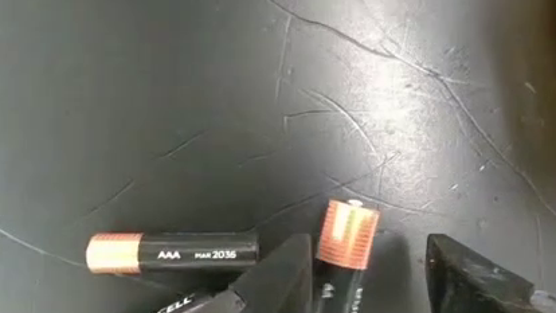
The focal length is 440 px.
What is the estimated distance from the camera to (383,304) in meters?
0.120

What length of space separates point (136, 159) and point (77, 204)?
19 millimetres

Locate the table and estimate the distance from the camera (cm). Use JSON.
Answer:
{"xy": [93, 85], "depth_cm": 12.0}

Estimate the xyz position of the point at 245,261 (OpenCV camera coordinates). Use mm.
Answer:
(-8, 28, 115)

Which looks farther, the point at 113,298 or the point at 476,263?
the point at 113,298

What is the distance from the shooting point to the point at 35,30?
0.394ft

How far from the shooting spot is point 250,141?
0.120 metres

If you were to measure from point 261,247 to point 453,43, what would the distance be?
0.258 ft

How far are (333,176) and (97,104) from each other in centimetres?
6.5

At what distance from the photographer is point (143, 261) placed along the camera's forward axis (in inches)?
4.54

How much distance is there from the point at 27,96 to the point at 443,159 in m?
0.113

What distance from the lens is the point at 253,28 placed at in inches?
4.75

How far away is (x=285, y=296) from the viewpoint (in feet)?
0.238

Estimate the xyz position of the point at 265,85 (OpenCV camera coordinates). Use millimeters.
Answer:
(-3, -19, 121)

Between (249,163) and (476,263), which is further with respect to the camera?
(249,163)

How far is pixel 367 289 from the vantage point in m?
0.120

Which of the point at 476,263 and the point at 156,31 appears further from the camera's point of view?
the point at 156,31

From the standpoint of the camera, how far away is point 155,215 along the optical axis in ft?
0.393
